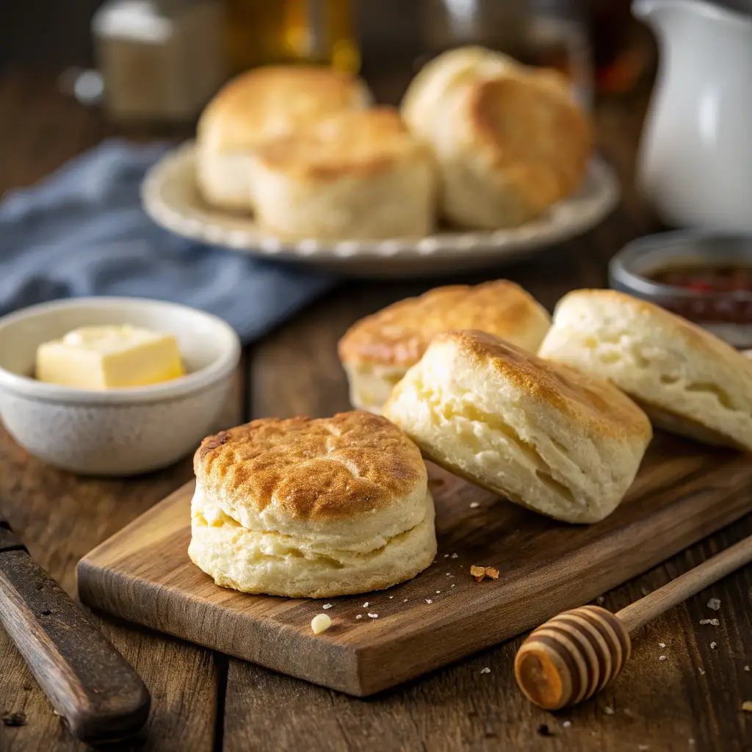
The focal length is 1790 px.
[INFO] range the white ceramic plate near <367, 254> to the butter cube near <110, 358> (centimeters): 17.0
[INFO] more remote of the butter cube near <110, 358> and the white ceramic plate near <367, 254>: white ceramic plate
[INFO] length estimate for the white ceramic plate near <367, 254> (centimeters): 19.2
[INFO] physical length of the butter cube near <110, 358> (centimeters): 4.7
